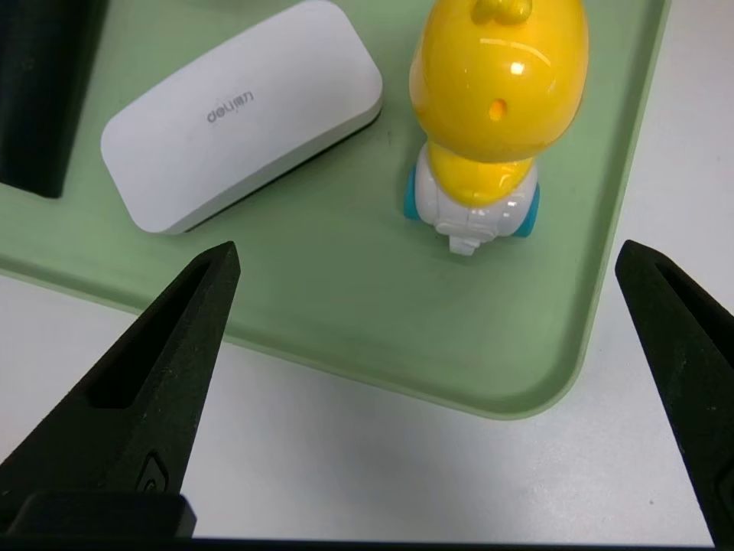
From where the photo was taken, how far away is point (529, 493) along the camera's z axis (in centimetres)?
21.7

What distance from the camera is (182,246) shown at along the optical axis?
250mm

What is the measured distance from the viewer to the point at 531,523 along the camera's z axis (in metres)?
0.216

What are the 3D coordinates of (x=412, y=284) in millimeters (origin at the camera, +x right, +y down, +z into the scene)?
(21, 4, 232)

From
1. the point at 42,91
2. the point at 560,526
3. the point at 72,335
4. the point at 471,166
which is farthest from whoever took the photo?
the point at 72,335

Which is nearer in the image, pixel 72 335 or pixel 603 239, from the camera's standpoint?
pixel 603 239

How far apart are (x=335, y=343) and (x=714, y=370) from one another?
0.173 meters

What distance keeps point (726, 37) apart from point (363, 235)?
192 millimetres

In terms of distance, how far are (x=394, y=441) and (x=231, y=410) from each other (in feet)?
0.262

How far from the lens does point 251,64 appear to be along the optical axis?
22.0cm

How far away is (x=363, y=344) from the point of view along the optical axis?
233mm

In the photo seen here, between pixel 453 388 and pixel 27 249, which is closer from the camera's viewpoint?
pixel 453 388

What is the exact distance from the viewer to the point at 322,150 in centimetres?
23.1

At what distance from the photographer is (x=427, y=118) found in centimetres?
14.2

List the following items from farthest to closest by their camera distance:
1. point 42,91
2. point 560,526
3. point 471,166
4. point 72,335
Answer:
1. point 72,335
2. point 42,91
3. point 560,526
4. point 471,166

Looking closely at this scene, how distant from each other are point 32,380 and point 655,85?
33.9 cm

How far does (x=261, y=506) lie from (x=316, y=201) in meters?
0.147

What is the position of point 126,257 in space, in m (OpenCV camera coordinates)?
(-0.121, -0.009, 0.254)

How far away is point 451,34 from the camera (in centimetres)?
12.2

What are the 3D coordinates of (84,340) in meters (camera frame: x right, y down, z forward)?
(-0.144, 0.033, 0.255)

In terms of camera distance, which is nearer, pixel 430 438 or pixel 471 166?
pixel 471 166

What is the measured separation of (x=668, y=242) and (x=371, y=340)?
142 millimetres

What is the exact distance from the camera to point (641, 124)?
22.2cm
